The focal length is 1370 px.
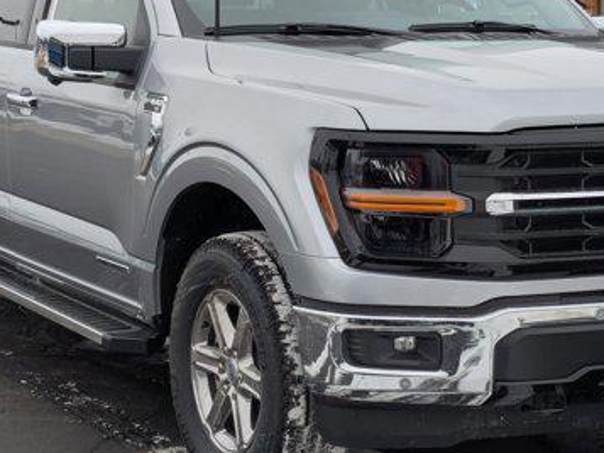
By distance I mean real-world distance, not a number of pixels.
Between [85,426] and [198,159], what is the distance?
4.64ft

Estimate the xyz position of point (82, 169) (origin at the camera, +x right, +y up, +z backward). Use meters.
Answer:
(-0.79, 0.20, -4.93)

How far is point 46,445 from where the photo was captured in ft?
16.0

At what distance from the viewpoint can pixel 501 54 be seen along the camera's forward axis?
4169 millimetres

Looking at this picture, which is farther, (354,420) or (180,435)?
(180,435)

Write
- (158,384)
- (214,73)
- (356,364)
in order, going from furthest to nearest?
1. (158,384)
2. (214,73)
3. (356,364)

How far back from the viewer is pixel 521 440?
16.0 feet

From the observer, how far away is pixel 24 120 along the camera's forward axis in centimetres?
536

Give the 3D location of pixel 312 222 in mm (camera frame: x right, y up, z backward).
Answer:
(27, 11, -3654)

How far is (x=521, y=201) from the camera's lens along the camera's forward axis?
3.55 m

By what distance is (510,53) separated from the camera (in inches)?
166

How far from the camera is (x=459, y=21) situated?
193 inches

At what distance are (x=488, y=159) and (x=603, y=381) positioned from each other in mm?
667

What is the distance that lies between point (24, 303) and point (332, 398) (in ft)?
6.59

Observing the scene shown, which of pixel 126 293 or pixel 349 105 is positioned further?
pixel 126 293

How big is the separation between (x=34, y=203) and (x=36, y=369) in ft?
3.11

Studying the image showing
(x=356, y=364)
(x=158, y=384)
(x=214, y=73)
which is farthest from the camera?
(x=158, y=384)

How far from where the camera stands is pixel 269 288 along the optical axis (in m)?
3.82

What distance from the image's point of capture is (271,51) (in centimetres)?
419

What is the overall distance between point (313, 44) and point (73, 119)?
3.50 feet

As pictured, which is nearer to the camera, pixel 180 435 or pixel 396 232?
pixel 396 232

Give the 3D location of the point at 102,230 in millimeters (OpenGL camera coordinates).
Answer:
(-704, -14, -4853)

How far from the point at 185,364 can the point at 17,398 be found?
143cm
